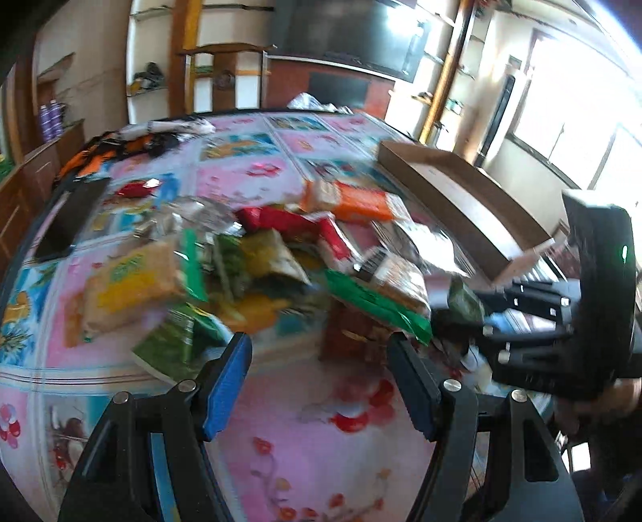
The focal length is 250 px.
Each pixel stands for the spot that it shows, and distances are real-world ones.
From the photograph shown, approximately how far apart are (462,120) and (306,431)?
3046mm

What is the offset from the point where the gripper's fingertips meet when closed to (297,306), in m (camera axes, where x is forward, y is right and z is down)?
(0.045, -0.016, -0.009)

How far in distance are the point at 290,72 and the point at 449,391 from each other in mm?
1809

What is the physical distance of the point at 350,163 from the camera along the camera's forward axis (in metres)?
0.372

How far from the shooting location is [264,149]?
361 millimetres

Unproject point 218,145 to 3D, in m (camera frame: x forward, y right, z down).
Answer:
(0.358, -0.172, -0.213)

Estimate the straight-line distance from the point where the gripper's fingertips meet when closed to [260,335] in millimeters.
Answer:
47

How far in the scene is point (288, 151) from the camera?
0.364m

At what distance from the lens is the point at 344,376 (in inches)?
5.75

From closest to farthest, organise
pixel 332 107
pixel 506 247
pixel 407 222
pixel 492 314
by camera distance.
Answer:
pixel 492 314, pixel 407 222, pixel 506 247, pixel 332 107

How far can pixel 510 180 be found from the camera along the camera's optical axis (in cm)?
219.6

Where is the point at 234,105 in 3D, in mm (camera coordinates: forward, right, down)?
(893, -389, -750)

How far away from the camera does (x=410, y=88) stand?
66.71 inches

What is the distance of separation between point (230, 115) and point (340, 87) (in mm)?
1406

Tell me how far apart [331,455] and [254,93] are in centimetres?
178.6

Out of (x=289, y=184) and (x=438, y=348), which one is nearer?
(x=438, y=348)

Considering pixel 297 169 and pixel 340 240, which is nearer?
pixel 340 240

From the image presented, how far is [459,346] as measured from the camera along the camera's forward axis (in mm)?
156

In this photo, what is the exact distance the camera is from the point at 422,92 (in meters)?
1.751

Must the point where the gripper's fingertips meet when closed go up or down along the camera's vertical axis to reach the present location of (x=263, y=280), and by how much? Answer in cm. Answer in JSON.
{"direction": "up", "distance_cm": 2.8}

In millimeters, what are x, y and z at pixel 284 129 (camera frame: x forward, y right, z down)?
(455, -74, -297)

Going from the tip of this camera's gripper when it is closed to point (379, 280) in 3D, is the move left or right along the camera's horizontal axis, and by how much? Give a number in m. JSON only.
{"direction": "right", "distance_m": 0.029}

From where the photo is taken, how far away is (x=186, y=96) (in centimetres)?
97.5

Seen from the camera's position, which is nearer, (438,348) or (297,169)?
(438,348)

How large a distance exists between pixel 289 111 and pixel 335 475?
0.756 m

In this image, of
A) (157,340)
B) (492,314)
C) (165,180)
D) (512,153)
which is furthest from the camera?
(512,153)

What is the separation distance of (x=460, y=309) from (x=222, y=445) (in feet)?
0.588
